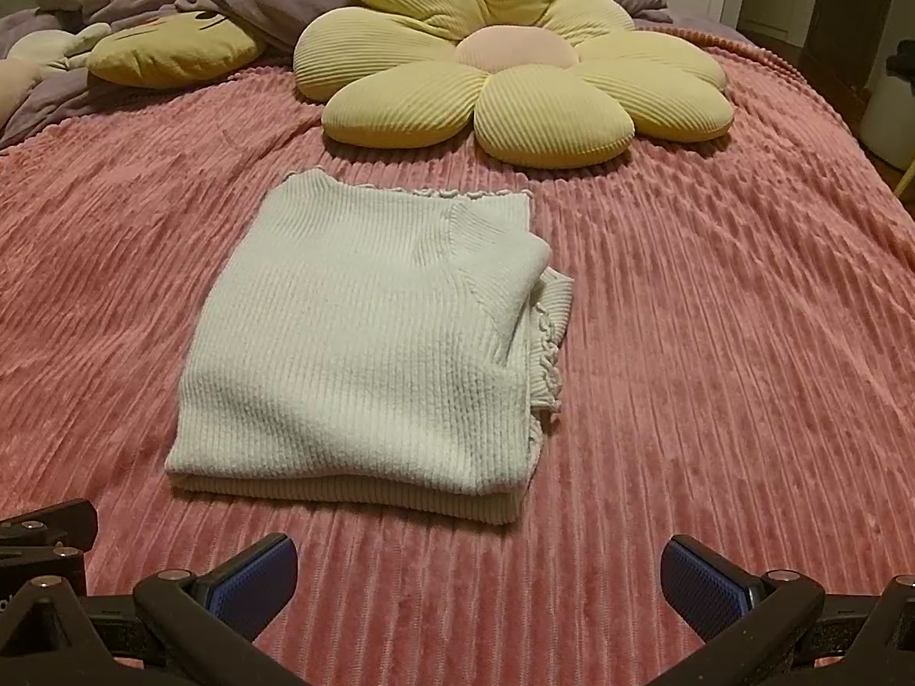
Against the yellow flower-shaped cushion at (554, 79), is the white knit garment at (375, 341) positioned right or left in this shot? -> left
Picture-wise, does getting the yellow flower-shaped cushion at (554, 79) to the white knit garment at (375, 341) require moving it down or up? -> down
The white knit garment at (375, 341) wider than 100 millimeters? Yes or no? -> Yes
